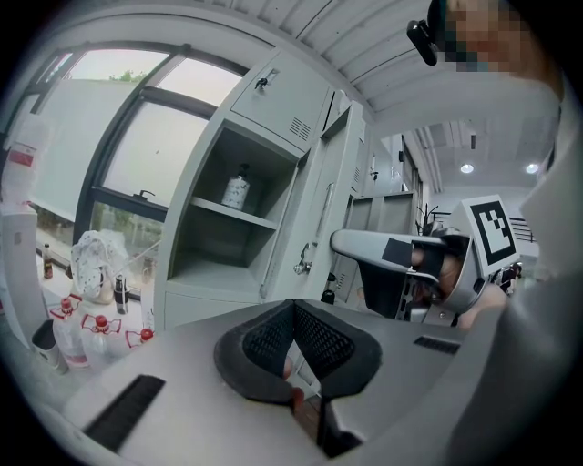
Question: Let me know the depth of the spot at pixel <192, 120>. Report lengths in inches.
Answer: 27.9

Question: Let me know the depth of the spot at pixel <243, 252>. Report lengths in inches.
Answer: 27.7

Question: Let me know the depth of the spot at pixel <355, 332>. Report lengths in inches.
Answer: 2.3

Question: Let me know the depth of the spot at pixel <369, 227>. Report lengths in inches.
Answer: 17.4

